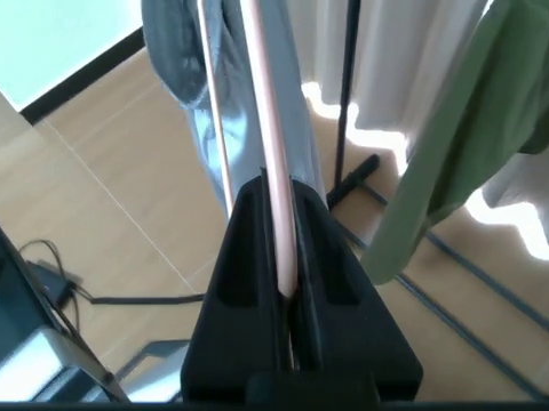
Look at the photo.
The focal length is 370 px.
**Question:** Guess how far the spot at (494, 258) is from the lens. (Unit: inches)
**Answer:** I'd estimate 38.3 in.

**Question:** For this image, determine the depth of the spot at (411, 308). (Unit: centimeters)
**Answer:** The spot at (411, 308) sits about 96.0 cm away.

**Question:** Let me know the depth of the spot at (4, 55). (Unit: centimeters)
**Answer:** Roughly 143.8 cm from the viewpoint.

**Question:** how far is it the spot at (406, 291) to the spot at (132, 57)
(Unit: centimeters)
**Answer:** approx 149.3 cm

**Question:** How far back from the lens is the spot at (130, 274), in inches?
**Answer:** Somewhere near 47.3 in.

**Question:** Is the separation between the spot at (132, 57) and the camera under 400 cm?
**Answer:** yes

